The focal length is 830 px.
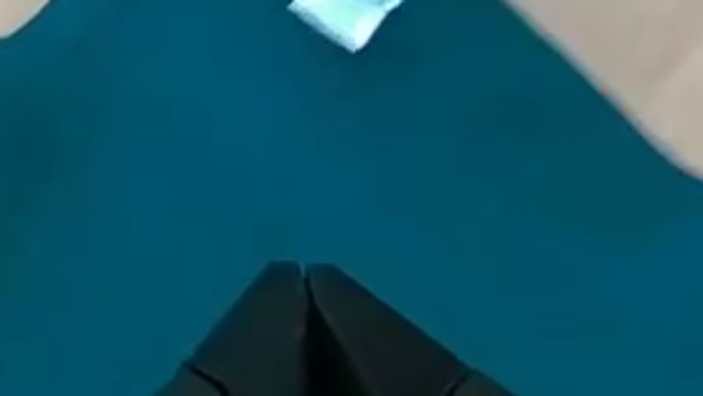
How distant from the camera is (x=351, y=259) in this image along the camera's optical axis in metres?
0.241

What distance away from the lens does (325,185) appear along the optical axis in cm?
24.7

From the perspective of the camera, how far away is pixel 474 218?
26.3 cm

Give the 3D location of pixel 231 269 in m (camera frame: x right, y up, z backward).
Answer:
(-0.033, -0.020, -0.226)

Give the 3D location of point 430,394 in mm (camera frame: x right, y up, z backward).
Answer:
(6, -16, -72)

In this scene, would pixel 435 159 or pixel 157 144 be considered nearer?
pixel 157 144

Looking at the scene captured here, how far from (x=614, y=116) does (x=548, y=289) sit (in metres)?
0.077

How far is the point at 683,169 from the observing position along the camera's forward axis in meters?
0.307

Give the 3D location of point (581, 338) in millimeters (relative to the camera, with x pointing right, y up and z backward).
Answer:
(66, -41, -261)

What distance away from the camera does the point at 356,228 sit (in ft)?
0.807

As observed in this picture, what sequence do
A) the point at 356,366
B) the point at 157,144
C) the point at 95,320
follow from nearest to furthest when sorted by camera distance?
the point at 356,366, the point at 95,320, the point at 157,144

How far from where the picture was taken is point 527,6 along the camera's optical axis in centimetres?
31.5

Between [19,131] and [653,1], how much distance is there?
250mm

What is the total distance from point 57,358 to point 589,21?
22.9 centimetres

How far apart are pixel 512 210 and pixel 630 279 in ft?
0.142

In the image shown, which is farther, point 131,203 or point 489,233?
point 489,233

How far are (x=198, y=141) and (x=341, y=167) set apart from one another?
0.044 m

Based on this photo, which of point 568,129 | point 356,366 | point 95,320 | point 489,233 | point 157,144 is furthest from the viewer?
point 568,129

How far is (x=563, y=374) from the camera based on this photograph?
25.3cm

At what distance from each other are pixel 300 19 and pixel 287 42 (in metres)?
0.011

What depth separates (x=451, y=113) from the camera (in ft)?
0.908

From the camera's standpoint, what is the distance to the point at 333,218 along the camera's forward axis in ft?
0.801

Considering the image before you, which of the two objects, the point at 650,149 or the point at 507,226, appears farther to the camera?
the point at 650,149
